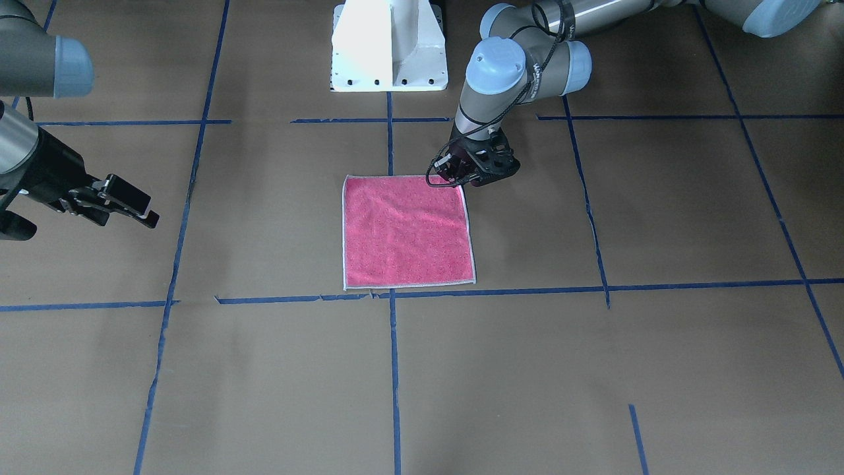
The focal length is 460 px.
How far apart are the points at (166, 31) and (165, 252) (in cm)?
57.2
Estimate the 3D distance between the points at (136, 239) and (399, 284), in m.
0.501
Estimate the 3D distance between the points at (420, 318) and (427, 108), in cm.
47.9
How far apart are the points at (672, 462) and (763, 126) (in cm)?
77.6
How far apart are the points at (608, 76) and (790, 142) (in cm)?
42.3
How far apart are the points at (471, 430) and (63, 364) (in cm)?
68.8
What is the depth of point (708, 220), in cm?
92.6
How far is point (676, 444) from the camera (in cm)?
75.3
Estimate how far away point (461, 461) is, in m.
0.727
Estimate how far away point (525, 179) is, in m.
0.955
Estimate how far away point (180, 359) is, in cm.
77.4
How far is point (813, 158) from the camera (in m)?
1.013
